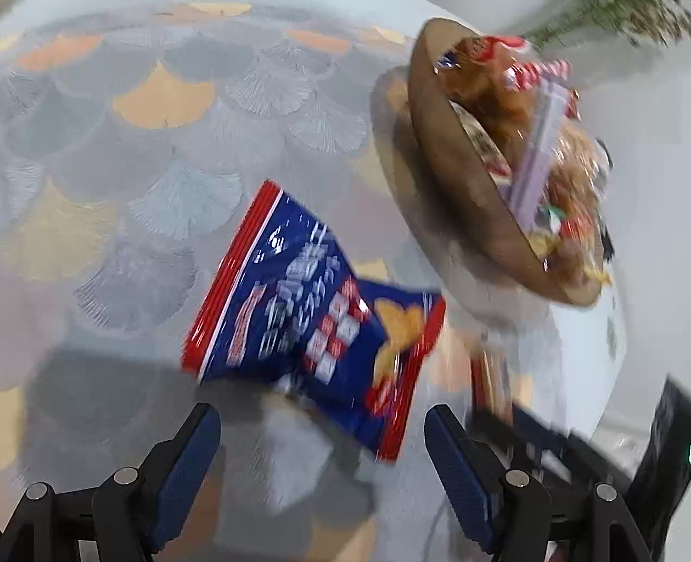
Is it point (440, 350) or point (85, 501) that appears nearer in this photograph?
point (85, 501)

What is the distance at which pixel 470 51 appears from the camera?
215mm

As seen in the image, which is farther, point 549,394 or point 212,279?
point 549,394

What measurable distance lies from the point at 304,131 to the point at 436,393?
0.172 metres

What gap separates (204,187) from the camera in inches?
5.59

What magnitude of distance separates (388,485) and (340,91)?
0.247m

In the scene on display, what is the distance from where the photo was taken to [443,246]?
0.221m

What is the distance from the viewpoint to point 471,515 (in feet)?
0.217

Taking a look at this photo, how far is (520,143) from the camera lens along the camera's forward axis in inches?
8.07

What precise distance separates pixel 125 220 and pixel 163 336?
5.3cm

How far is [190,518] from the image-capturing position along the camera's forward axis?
10.1 cm

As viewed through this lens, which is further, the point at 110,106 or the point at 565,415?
the point at 565,415

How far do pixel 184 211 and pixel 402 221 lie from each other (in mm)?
127

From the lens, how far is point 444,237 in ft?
0.735

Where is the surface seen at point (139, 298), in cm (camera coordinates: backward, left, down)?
(-11.6, 8.1, 0.5)

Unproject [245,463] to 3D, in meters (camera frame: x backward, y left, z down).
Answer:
(-0.121, 0.041, 0.075)

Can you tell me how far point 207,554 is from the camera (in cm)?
9.9

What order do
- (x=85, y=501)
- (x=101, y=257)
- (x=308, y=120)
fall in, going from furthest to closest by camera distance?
(x=308, y=120) > (x=101, y=257) > (x=85, y=501)

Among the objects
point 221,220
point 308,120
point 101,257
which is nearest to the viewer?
point 101,257

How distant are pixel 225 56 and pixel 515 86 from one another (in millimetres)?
194

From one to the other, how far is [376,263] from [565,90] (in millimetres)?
186

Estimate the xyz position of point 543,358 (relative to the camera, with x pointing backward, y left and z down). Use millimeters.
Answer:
(-273, -188, 67)

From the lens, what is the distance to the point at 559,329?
0.309 m
